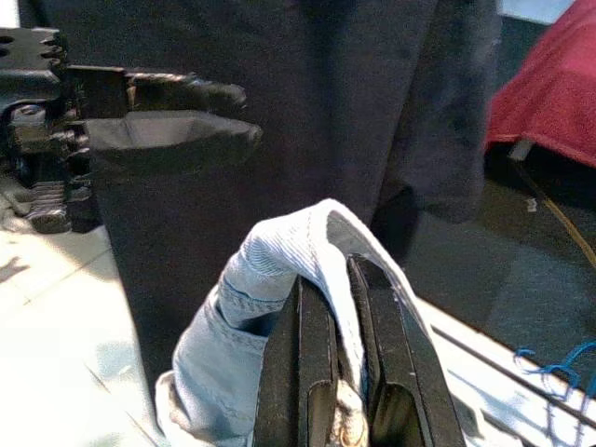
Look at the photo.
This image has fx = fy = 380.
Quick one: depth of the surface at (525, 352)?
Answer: 0.83 m
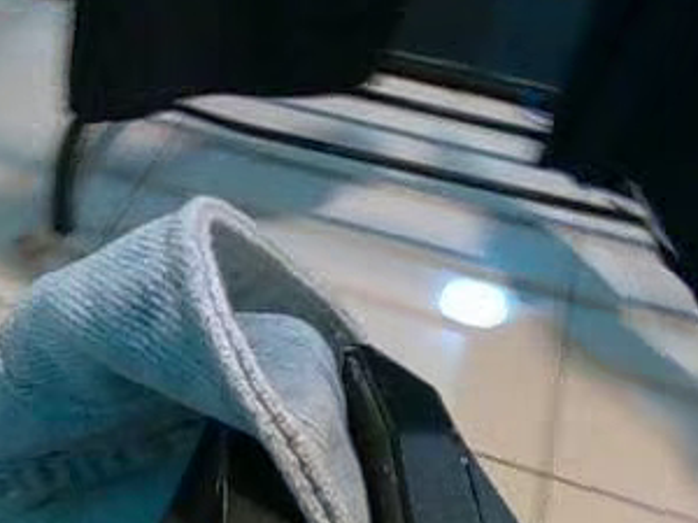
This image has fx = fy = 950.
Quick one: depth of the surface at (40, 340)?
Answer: 0.09 m
